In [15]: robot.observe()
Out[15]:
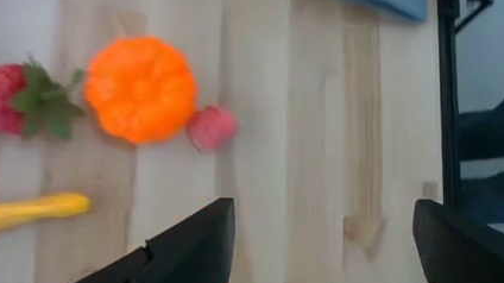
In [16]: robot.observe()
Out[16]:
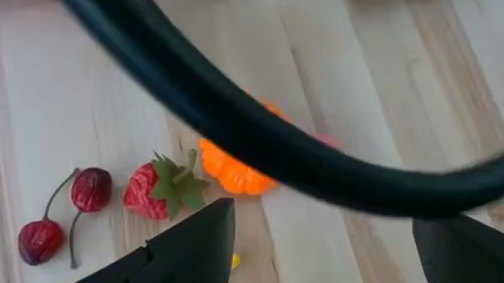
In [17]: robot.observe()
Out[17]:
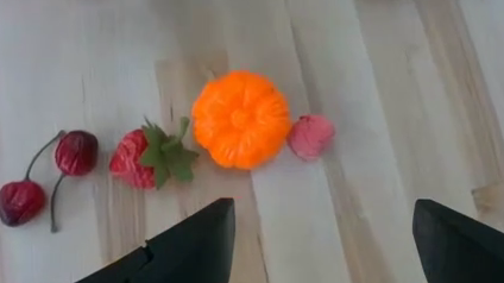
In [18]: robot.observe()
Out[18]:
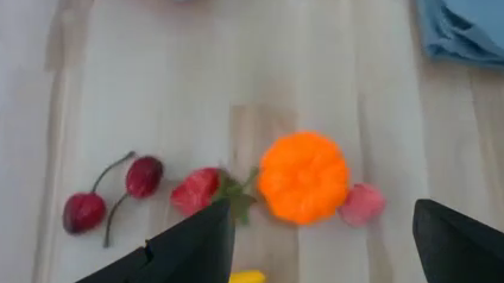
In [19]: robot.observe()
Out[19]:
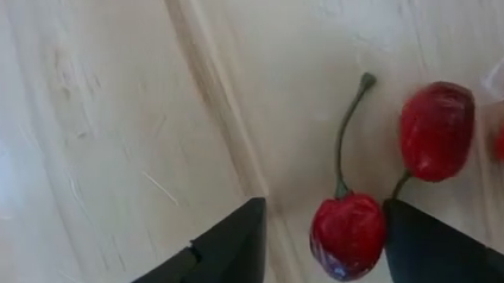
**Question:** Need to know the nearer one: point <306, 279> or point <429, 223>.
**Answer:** point <429, 223>

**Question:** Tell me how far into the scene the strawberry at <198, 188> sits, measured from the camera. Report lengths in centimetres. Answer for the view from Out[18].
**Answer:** 20.6

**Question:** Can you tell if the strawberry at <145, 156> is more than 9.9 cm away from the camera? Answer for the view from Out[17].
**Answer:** yes

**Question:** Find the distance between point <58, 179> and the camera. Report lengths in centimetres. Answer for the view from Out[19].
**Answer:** 12.2

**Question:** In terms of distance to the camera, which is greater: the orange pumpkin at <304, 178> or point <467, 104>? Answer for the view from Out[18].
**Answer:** point <467, 104>

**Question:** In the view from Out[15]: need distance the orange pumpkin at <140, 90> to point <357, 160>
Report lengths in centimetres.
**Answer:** 15.6

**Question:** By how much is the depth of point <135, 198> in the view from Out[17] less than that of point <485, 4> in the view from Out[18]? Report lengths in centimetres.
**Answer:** 5.3

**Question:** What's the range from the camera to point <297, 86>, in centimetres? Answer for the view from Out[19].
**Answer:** 10.6

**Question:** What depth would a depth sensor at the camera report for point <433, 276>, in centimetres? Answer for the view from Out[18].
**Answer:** 9.0

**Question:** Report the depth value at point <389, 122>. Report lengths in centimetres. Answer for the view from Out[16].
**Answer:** 24.1

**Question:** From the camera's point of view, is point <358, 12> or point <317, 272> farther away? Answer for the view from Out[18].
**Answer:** point <358, 12>

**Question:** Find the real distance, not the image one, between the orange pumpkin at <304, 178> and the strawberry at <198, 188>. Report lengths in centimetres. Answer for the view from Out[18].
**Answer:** 5.6

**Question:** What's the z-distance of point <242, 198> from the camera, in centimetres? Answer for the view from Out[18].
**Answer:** 21.9

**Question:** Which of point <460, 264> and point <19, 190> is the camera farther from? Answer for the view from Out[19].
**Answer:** point <19, 190>

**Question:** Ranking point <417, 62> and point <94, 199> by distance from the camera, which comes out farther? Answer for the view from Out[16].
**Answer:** point <417, 62>

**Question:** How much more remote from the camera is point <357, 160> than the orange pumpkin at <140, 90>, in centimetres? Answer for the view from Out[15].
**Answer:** 8.5

